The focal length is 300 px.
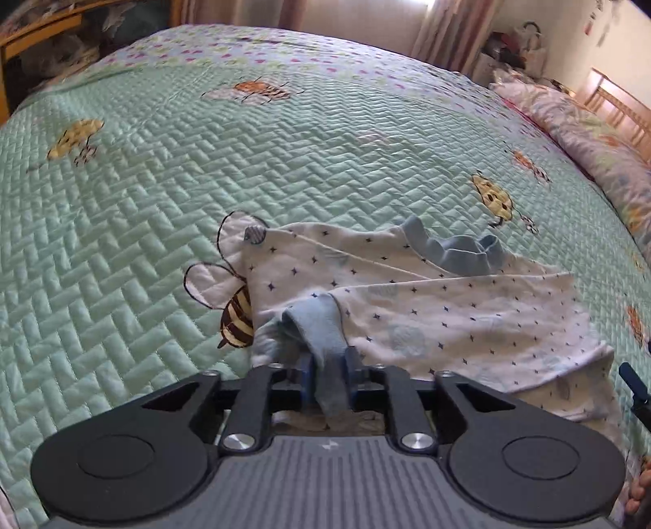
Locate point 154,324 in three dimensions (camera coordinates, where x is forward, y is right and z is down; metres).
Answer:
(0.167, -0.109, 0.027)

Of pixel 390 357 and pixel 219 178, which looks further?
pixel 219 178

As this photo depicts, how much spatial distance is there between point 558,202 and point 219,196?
0.596 m

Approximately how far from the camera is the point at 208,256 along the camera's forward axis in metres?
0.206

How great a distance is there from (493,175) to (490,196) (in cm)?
8.9

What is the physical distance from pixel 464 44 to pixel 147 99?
86.40 inches

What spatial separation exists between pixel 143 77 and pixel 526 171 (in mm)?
794

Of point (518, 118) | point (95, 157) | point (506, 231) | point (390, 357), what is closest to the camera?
point (390, 357)

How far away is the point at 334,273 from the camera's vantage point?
0.213m

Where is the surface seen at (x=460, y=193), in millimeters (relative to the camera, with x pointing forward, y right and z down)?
(348, 167, -110)

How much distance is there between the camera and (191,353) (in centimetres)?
16.3

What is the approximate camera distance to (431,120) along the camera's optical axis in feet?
1.644

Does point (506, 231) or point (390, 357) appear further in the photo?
point (506, 231)

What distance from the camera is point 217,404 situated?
0.084 metres

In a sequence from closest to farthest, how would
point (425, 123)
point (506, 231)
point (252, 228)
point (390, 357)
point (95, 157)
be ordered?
point (390, 357), point (252, 228), point (95, 157), point (506, 231), point (425, 123)

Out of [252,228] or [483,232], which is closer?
[252,228]

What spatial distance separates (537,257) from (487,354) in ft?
0.637

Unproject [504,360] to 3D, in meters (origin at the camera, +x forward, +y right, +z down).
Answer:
(0.203, 0.137, 0.063)

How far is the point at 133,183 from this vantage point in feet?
0.772

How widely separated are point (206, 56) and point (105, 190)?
56.7 centimetres

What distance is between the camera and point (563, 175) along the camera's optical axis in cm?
61.4

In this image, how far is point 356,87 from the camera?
1.745 ft

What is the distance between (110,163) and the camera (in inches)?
9.58
